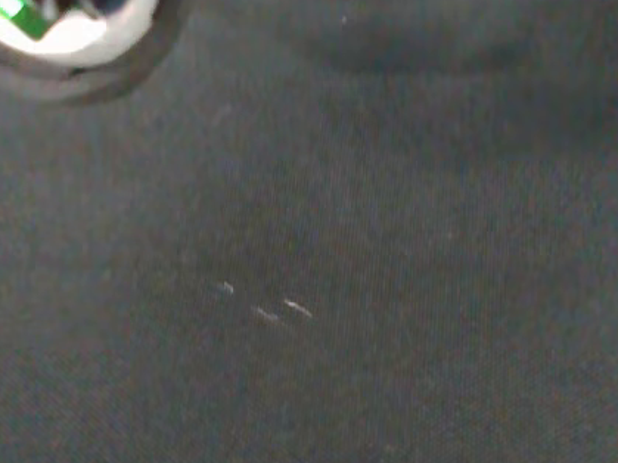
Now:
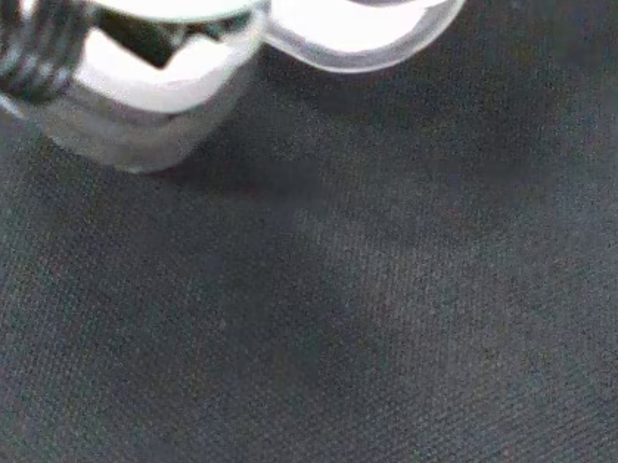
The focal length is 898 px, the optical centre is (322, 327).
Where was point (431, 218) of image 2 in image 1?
[589, 138]
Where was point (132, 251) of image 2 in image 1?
[382, 195]
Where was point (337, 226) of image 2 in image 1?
[520, 155]
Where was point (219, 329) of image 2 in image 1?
[447, 238]
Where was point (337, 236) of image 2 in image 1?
[520, 162]
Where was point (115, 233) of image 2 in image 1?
[370, 185]
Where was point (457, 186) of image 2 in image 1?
[606, 111]
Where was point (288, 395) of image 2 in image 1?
[500, 275]
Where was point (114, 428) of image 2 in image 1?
[391, 309]
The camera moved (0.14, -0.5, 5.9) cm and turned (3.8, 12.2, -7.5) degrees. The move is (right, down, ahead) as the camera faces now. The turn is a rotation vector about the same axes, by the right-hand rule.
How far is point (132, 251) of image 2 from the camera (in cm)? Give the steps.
Match in image 1: (382, 195)
Lens distortion: small
With the camera's turn undone = (382, 195) rotated by (-3.8, -12.2, 7.5) degrees = (203, 251)
Disparity in x = 203 - 132 = 71 px
Pixels from centre = 203 - 322 = -119 px
Depth = (focal length × move right - pixels from centre × move ahead) / disparity = (898 × 0.14 - (-119) × 5.9) / 71 = (125.72 - (-702.1)) / 71 = 827.82 / 71 = 11.7 cm
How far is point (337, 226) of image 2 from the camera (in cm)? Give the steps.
Match in image 1: (520, 155)
Lens distortion: small
With the camera's turn undone = (520, 155) rotated by (-3.8, -12.2, 7.5) degrees = (341, 234)
Disparity in y = 234 - 226 = 8 px, too small to triangulate
Estimated depth ≈ 12.4 cm
